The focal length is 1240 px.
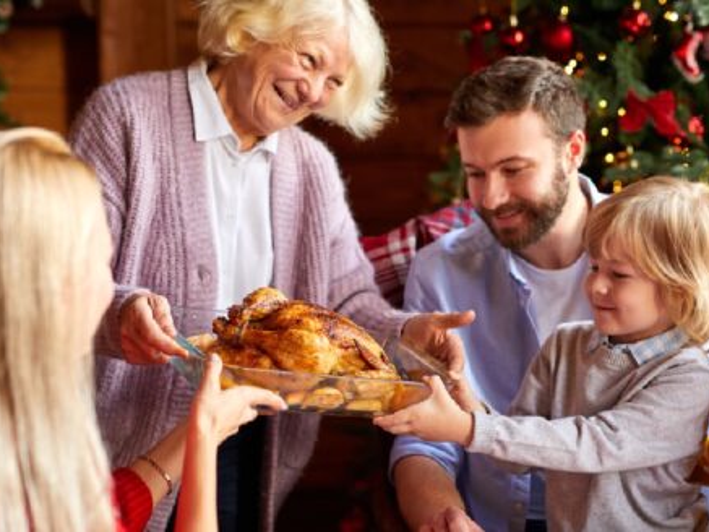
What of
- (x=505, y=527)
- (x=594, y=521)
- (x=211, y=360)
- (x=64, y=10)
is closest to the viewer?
(x=211, y=360)

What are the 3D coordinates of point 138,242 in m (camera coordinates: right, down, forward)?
(-0.36, -0.04, 2.11)

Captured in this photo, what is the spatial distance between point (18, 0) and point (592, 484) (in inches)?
116

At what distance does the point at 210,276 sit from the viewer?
7.06 ft

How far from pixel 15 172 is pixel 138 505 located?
547 mm

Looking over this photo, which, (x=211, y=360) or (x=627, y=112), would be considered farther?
(x=627, y=112)

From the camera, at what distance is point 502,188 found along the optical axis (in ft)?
7.16

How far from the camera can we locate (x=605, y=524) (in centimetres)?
176

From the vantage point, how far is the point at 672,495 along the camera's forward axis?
180 cm

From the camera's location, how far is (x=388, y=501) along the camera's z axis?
2132 mm

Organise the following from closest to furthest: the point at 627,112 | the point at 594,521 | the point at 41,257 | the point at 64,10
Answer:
the point at 41,257 < the point at 594,521 < the point at 627,112 < the point at 64,10

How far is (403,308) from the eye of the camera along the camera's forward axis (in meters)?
2.43

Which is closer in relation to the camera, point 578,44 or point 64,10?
point 578,44

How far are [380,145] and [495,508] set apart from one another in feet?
7.07

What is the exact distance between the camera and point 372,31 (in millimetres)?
2238

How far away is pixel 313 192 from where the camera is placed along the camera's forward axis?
2306mm

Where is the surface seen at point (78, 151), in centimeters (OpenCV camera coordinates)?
(-46, -19, 211)

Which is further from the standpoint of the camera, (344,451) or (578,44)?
(344,451)

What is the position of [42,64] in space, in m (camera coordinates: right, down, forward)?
(-1.06, -0.69, 4.26)

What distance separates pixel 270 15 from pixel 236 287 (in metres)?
0.48

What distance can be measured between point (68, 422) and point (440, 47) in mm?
2982

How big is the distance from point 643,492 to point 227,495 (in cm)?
85

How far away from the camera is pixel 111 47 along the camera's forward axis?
415 centimetres
